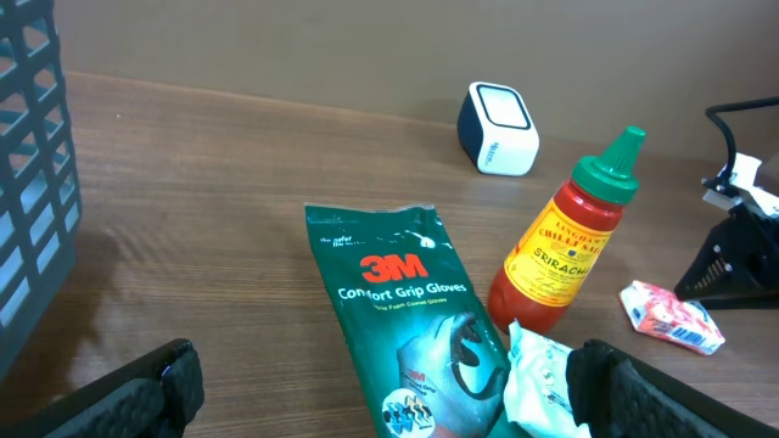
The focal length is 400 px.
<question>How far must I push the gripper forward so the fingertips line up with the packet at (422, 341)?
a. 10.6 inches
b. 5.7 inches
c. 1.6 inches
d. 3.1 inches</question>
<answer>b</answer>
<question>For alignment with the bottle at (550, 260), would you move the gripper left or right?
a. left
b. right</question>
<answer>b</answer>
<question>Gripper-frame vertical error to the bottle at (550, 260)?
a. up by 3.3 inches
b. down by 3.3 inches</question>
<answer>b</answer>
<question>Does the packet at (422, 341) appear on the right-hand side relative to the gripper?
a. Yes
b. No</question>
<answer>a</answer>
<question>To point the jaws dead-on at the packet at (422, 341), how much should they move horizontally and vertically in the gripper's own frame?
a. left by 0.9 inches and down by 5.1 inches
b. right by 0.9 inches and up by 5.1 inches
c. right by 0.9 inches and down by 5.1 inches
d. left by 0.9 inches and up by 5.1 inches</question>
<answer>c</answer>
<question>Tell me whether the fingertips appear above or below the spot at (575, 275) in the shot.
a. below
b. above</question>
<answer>a</answer>
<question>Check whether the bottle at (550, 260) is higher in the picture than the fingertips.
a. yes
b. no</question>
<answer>a</answer>
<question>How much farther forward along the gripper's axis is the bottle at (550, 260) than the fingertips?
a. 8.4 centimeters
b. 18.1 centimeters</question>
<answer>b</answer>
